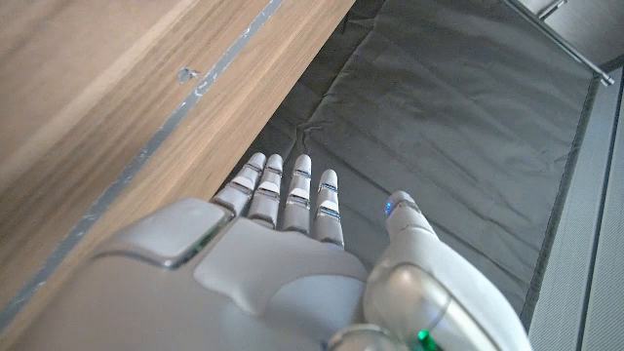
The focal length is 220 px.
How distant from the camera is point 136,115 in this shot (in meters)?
0.177

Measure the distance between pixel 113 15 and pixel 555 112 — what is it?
42.91 inches

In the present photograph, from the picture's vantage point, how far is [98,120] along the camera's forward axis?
15.1 cm

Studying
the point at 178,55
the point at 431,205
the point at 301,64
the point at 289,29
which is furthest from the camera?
the point at 431,205

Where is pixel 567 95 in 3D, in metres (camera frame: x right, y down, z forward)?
(0.864, -0.279, 0.743)

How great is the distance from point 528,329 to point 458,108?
58.7cm

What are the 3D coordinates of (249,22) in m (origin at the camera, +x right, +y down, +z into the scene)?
(-0.075, -0.166, 0.242)

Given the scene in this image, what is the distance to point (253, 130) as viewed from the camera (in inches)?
17.79

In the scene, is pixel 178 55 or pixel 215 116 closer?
pixel 178 55

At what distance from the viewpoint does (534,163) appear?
670 millimetres

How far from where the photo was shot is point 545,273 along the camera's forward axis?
61.1 cm

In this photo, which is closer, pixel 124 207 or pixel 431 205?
pixel 124 207

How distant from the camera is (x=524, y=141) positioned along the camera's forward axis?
67.7 cm

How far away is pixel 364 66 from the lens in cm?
63.3

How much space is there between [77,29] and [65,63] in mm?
18

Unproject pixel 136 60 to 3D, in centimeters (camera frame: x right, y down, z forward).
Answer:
(-12.5, -7.9, 15.1)

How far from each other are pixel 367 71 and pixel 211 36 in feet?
1.723

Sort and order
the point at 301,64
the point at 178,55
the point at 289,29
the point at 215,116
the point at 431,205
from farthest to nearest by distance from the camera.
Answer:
the point at 431,205, the point at 301,64, the point at 289,29, the point at 215,116, the point at 178,55

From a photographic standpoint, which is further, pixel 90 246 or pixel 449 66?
pixel 449 66

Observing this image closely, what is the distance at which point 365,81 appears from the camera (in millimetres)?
625

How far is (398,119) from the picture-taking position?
620 millimetres

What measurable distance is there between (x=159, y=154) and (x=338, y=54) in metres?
0.559

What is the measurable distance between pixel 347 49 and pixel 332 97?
15.4 cm
